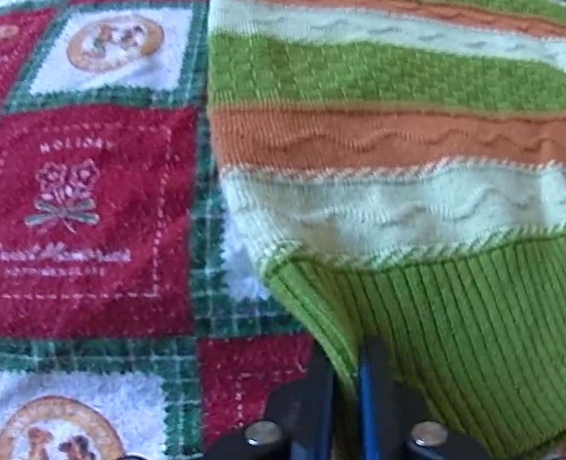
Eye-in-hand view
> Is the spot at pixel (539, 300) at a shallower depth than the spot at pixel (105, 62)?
Yes.
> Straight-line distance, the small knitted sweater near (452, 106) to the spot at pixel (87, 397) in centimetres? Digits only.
18.4
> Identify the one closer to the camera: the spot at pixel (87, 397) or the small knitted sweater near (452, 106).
spot at pixel (87, 397)
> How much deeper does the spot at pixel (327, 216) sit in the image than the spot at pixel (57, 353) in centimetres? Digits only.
2.4
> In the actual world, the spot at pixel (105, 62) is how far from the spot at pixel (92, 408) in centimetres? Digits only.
14.6
